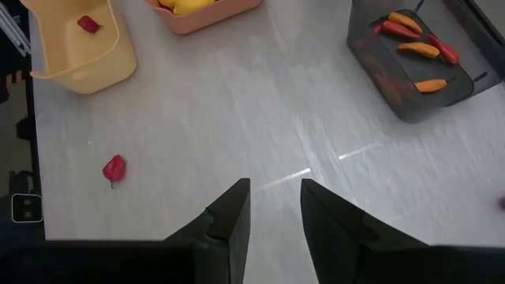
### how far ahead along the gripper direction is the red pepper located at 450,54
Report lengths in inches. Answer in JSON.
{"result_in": 11.6}

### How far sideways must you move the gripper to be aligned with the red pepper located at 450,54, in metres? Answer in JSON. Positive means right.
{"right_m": 0.275}

